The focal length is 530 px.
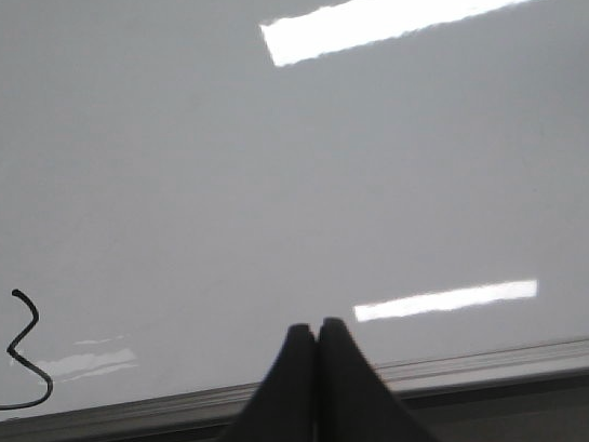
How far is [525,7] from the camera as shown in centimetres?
35.2

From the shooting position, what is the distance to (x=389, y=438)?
7.1 cm

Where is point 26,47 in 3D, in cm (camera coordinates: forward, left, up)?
(43.4, 21.3, 13.9)

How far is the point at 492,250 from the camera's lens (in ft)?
1.057

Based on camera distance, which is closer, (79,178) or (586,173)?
(586,173)

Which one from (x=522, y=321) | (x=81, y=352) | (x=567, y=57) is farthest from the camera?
(x=81, y=352)

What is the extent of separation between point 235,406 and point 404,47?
263mm

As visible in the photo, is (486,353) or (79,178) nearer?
(486,353)

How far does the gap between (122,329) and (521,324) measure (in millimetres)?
256

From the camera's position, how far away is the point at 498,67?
1.136 ft

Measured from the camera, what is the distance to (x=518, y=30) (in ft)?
1.146

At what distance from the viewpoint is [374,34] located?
0.371 meters

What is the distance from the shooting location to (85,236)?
0.385m

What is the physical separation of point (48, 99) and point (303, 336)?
1.264 feet

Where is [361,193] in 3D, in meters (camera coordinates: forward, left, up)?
(0.347, -0.044, 0.018)

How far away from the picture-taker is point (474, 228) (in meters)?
0.327

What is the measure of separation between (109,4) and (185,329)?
261mm

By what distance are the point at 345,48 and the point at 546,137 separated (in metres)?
0.148

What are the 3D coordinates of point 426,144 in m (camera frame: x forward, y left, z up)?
(0.345, -0.087, 0.051)

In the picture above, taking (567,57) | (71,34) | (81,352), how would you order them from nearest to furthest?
1. (567,57)
2. (81,352)
3. (71,34)

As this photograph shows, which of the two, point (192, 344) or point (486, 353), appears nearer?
point (486, 353)

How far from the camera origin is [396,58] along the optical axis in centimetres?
36.3

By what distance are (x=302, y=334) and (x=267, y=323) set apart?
9.51 inches
